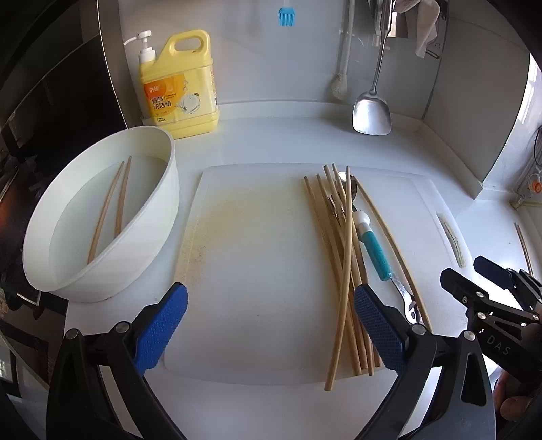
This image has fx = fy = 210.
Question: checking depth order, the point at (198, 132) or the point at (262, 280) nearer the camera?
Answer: The point at (262, 280).

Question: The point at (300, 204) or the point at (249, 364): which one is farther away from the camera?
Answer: The point at (300, 204).

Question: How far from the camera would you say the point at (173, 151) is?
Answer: 0.209m.

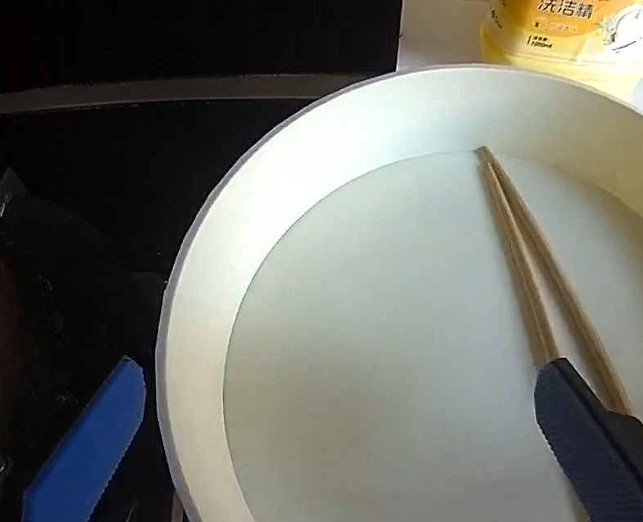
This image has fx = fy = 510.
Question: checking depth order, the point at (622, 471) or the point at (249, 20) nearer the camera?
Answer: The point at (622, 471).

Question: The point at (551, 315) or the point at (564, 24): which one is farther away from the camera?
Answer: The point at (564, 24).

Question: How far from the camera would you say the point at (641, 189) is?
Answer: 0.246m.

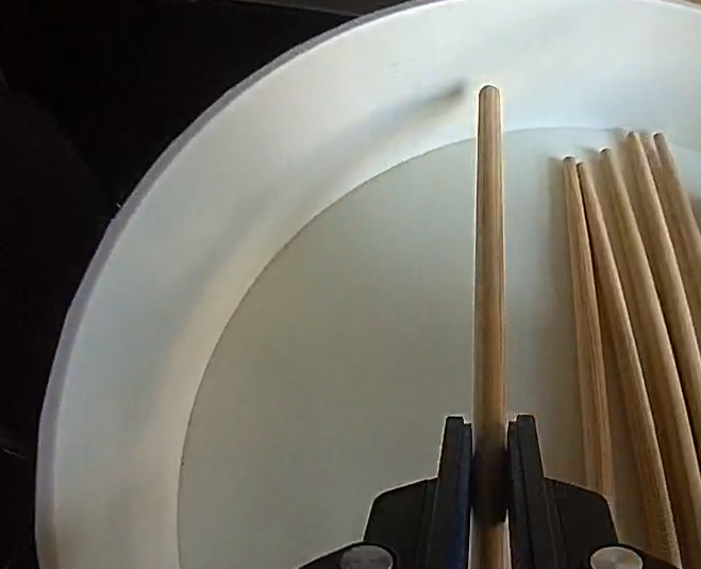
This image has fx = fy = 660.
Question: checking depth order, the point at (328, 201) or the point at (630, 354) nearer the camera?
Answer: The point at (630, 354).

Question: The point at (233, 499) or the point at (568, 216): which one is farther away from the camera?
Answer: The point at (568, 216).

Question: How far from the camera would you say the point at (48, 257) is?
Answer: 0.180m.

